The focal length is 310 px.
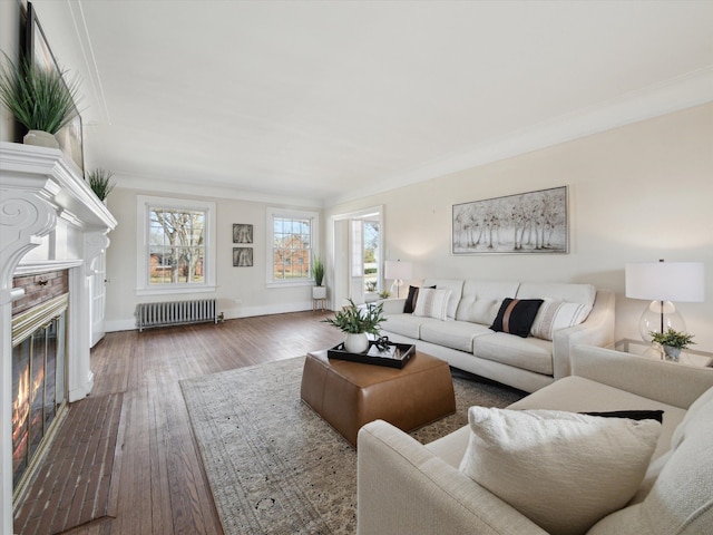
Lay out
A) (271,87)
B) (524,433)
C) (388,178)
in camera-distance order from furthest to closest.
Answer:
(388,178), (271,87), (524,433)

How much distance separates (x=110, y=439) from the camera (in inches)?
82.3

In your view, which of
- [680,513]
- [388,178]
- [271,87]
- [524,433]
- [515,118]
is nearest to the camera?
[680,513]

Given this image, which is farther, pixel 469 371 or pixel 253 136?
pixel 253 136

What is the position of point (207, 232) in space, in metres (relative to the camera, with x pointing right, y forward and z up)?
(-2.86, 5.96, 0.67)

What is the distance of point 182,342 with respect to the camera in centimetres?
449

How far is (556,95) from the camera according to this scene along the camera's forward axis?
2.73 meters

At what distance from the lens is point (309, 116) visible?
3131 mm

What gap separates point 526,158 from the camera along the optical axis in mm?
3510

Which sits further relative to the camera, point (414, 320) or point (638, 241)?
point (414, 320)

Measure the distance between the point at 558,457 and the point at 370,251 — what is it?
271 inches

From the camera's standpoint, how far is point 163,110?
299 centimetres

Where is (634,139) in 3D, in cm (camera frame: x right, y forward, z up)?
(247, 276, 114)

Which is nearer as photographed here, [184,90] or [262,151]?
[184,90]

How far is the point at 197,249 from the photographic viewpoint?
595cm

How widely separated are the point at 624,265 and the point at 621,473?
9.53 ft

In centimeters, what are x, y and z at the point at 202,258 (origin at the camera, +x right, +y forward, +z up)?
(-297, 598, 18)

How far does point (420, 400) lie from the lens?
2125mm

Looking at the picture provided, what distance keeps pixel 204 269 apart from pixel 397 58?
16.9 ft

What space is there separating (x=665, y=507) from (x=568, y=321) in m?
2.45

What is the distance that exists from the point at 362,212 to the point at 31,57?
15.8 feet

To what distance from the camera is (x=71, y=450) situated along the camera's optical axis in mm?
1953

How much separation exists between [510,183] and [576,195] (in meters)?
0.71
